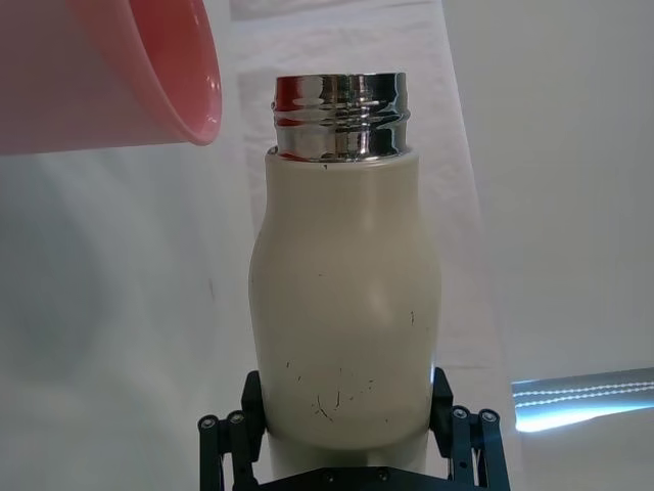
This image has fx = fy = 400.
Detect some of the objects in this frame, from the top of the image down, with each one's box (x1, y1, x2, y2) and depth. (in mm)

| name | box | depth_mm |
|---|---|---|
| pink plastic cup | [0, 0, 222, 154] | 94 |
| white cloth | [232, 0, 523, 490] | 597 |

